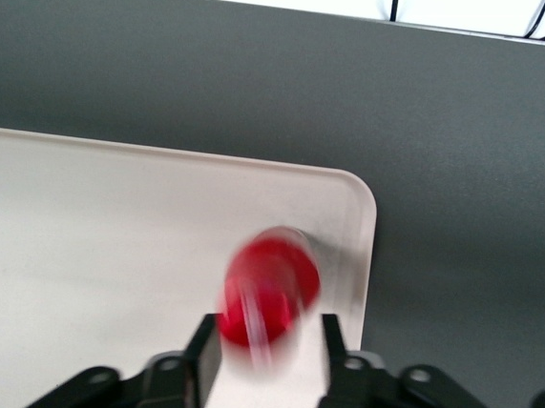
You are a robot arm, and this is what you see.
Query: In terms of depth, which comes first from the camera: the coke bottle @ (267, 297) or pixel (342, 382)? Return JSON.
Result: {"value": "pixel (342, 382)"}
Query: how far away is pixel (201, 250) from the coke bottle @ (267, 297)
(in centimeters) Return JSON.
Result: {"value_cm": 18.4}
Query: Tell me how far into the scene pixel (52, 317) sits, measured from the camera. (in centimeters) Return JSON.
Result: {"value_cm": 31.0}
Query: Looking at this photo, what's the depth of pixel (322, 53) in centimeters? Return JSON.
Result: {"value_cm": 31.0}
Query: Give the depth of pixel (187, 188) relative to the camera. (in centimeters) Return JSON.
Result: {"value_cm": 31.0}
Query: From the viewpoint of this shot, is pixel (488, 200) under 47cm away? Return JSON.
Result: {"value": true}
